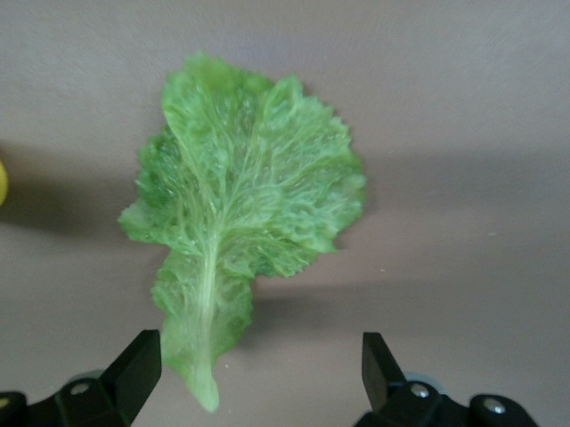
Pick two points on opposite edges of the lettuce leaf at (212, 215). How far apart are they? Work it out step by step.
Actual span ~ 10.5 cm
Opposite edges: (139, 160), (292, 275)
Span in the image = sqrt((292 - 139)**2 + (275 - 160)**2) = 191 px
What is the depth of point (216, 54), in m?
0.171
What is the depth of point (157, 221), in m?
0.180
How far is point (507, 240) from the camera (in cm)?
18.9
